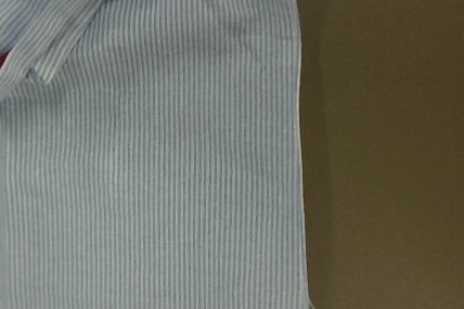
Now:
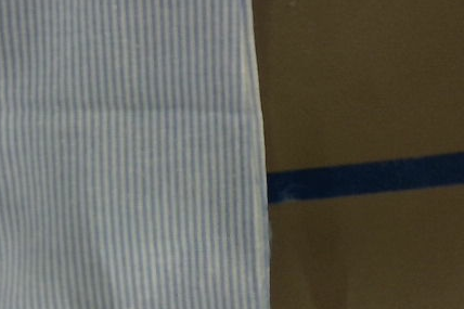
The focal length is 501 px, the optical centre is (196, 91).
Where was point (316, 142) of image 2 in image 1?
out of view
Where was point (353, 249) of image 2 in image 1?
out of view
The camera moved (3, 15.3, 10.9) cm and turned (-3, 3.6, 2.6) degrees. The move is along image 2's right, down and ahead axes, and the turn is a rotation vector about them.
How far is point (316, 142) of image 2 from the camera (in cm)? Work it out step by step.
Same point in image 1: out of view, so can't triangulate
Estimated depth ≈ 15.3 cm
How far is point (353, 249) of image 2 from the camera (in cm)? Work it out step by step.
Same point in image 1: out of view, so can't triangulate
Estimated depth ≈ 15.6 cm
